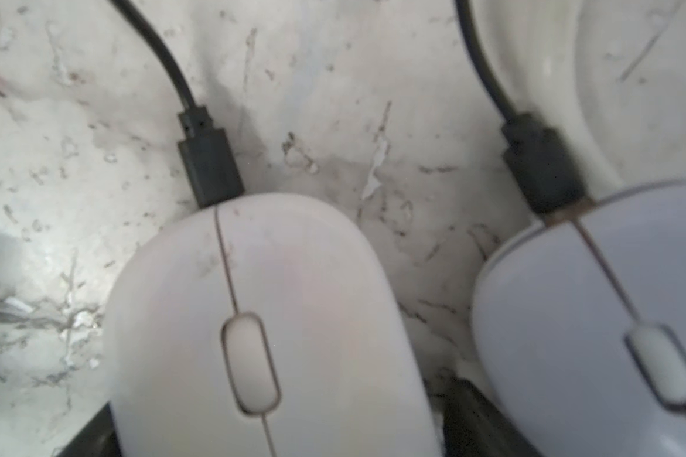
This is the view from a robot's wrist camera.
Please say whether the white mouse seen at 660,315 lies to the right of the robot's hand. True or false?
true
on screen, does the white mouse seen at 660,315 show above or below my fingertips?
above
